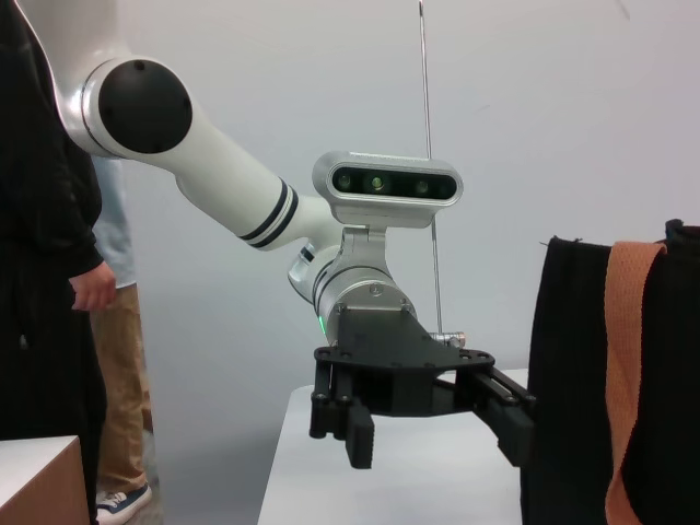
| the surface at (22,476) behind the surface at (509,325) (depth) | 0.21 metres |
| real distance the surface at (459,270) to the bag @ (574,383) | 0.45 metres |
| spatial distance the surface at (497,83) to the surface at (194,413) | 0.57 metres |
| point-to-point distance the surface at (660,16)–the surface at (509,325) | 0.41 metres |
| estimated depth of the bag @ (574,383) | 0.40 metres |
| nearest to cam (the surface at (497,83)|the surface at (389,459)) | the surface at (389,459) |
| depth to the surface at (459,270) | 0.84 metres |
